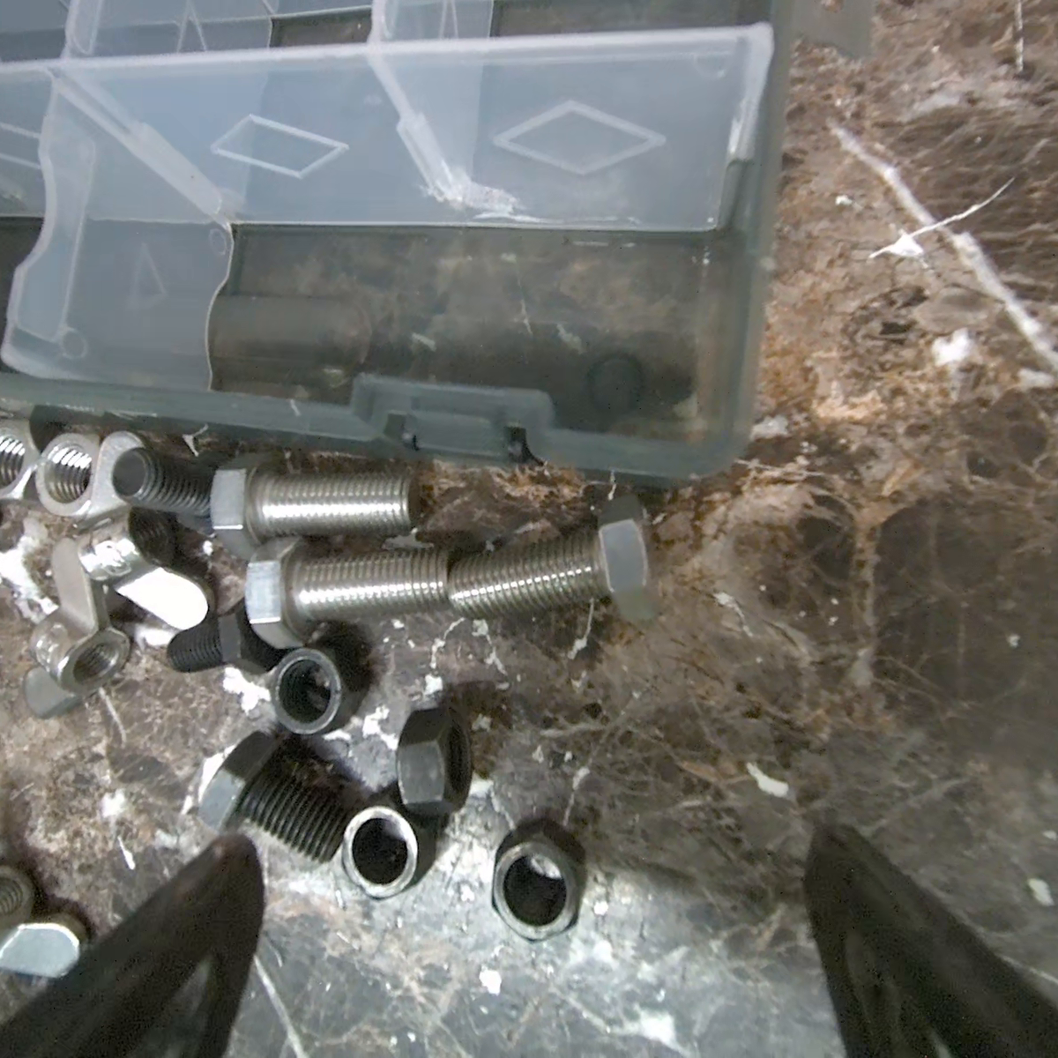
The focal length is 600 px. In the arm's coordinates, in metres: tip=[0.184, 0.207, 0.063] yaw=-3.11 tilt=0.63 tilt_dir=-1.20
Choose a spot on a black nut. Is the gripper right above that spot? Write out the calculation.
Black nut: at (534, 893)
Going straight down, the gripper lands at: (585, 769)
Offset right in the image ≈ -0.012 m
Offset up in the image ≈ -0.026 m
Image right, in the arm's axes = (cos(yaw), sin(yaw)) = (cos(-3.11), sin(-3.11)) = (-1.000, -0.032)
Image up, in the arm's axes = (-sin(yaw), cos(yaw)) = (0.032, -1.000)
Move = offset right × image right + offset up × image up = -0.012 × (-1.000, -0.032) + (-0.026) × (0.032, -1.000) = (0.011, 0.026) m
Goal = tip + move = (0.184, 0.207) + (0.011, 0.026) = (0.195, 0.233) m
Distance to move = √(0.011² + 0.026²) = 0.028 m
Lined up (within 0.02 m)? 0.028 ≥ 0.02, so no
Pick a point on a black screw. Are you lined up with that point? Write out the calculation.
Black screw: at (279, 805)
Going straight down, the gripper lands at: (585, 769)
Offset right in the image ≈ -0.074 m
Offset up in the image ≈ -0.008 m
Image right, in the arm's axes = (cos(yaw), sin(yaw)) = (cos(-3.11), sin(-3.11)) = (-1.000, -0.032)
Image up, in the arm's axes = (-sin(yaw), cos(yaw)) = (0.032, -1.000)
Move = offset right × image right + offset up × image up = -0.074 × (-1.000, -0.032) + (-0.008) × (0.032, -1.000) = (0.074, 0.010) m
Goal = tip + move = (0.184, 0.207) + (0.074, 0.010) = (0.258, 0.217) m
Distance to move = √(0.074² + 0.010²) = 0.075 m
Lined up (within 0.02 m)? 0.075 ≥ 0.02, so no
